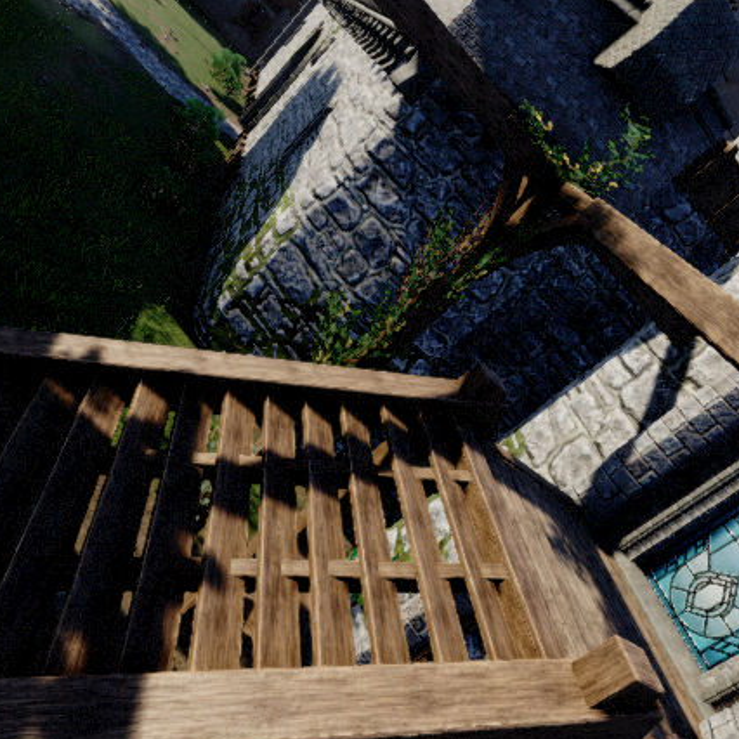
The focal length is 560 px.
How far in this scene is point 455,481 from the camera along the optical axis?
17.8 ft

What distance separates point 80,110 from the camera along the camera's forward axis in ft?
51.8

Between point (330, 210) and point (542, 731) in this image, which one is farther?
point (330, 210)

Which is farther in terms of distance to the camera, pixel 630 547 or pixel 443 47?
pixel 630 547

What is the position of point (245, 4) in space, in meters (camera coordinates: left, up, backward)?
(9.79, 28.78, -41.03)

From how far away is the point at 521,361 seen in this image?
1256 centimetres

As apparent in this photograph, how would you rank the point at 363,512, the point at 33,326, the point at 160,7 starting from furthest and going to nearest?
the point at 160,7
the point at 33,326
the point at 363,512

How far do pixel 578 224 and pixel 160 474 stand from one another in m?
4.63

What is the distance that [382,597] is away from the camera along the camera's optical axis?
428 cm

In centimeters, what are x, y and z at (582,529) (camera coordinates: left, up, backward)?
(-266, -197, -711)

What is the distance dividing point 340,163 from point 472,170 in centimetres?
296

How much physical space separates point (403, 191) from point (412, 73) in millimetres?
2256

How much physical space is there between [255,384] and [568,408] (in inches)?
224

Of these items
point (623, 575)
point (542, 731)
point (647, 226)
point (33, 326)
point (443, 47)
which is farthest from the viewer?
point (647, 226)

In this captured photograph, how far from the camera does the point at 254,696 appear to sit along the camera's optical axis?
11.0 ft

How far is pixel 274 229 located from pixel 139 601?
977 cm

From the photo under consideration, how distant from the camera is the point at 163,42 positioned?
27.9m

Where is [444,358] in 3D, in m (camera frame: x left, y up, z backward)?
(-1.78, 0.31, -12.96)

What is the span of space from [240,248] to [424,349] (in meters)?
5.36

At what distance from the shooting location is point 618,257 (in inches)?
194

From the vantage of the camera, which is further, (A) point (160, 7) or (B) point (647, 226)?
(A) point (160, 7)

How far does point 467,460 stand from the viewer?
221 inches

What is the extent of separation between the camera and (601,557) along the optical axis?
6.94 meters
